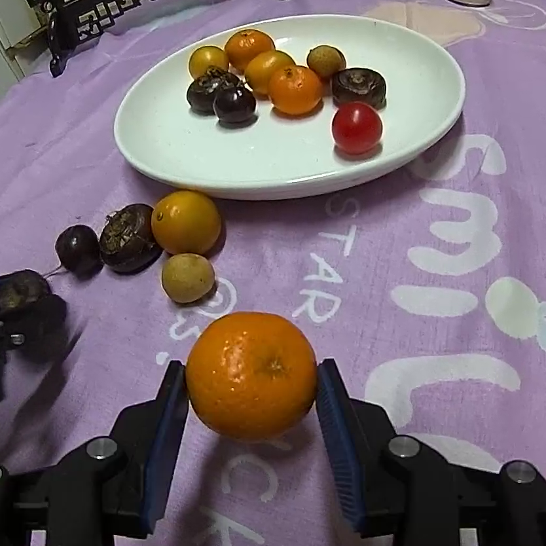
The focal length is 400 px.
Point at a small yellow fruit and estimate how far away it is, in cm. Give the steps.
Location: (189, 277)
Edges: (161, 282), (214, 274)
Size in pixels = sqrt((214 - 161)^2 + (282 - 274)^2) = 54 px
True size ≈ 2.6 cm
Distance = focal length * true size / size in pixels = 400 * 2.6 / 54 = 19.3 cm
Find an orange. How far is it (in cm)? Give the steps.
Location: (251, 375)
Edges: (186, 377), (316, 377)
Size in pixels = 316 - 186 = 130 px
True size ≈ 3.7 cm
Distance = focal length * true size / size in pixels = 400 * 3.7 / 130 = 11.4 cm
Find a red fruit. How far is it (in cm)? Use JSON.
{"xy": [357, 124], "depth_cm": 21.5}
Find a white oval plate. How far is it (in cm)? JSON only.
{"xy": [280, 156], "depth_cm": 24.9}
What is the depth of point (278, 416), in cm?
10.4
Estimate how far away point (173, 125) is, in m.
0.30
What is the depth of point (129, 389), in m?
0.18
